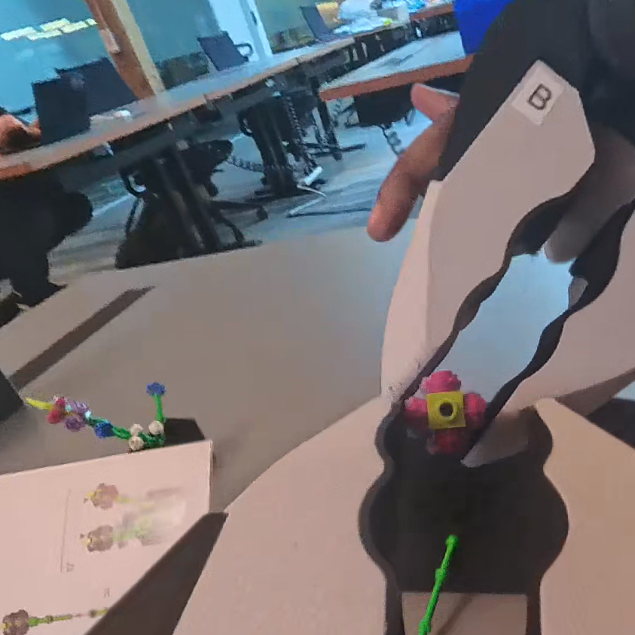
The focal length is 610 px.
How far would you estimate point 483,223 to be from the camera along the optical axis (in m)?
0.15

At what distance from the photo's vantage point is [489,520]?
0.25m

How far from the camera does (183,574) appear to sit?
0.08 metres

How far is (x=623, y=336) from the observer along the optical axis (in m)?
0.14

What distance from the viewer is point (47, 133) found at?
2.83 meters

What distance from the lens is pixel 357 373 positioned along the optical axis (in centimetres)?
46.7
